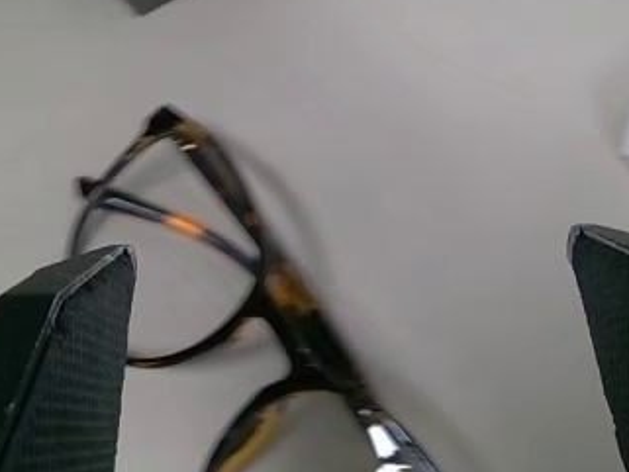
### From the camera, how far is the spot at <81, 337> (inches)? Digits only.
3.1

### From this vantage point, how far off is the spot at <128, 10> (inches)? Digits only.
8.2

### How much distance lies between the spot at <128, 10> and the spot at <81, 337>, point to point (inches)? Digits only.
6.0

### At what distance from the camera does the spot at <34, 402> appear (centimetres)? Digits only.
6.6

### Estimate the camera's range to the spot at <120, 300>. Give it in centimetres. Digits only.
9.8

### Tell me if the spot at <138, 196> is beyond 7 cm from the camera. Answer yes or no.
yes

